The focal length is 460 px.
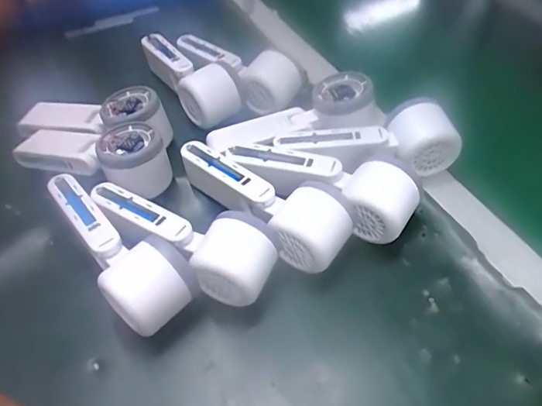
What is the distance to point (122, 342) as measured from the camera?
34.9 centimetres

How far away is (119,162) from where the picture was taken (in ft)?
1.298

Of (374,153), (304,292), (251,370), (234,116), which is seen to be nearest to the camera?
(251,370)

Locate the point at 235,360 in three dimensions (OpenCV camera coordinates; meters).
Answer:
(-0.026, 0.115, 0.338)

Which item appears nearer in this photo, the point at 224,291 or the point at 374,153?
the point at 224,291

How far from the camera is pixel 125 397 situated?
322mm

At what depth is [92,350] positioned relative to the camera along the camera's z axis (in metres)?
0.347

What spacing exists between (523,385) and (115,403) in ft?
0.921

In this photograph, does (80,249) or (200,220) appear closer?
(80,249)

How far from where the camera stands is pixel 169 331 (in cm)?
35.1

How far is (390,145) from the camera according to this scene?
41.8cm

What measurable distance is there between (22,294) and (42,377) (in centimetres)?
8.2

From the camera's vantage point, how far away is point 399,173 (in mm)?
383

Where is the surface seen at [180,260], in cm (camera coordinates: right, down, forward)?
(-6.8, 4.3, 34.7)

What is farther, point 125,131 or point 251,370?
point 125,131

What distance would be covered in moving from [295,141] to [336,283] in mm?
131

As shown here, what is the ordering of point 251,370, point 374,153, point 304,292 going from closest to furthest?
point 251,370, point 304,292, point 374,153

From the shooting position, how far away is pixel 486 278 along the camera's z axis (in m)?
0.367

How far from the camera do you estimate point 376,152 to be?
408 mm

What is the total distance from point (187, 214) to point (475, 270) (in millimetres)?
248

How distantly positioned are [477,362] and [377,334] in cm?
7.2

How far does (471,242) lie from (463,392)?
12.2cm

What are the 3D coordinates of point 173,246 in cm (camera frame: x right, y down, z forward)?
(-7.4, 3.3, 35.4)
